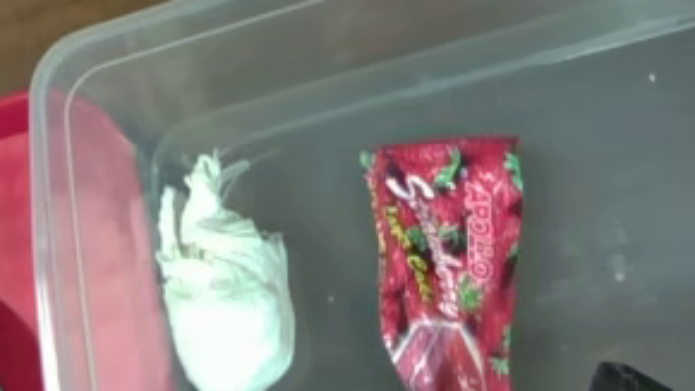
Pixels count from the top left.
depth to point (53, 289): 20.9 cm.
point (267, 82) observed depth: 29.6 cm.
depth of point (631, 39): 31.6 cm.
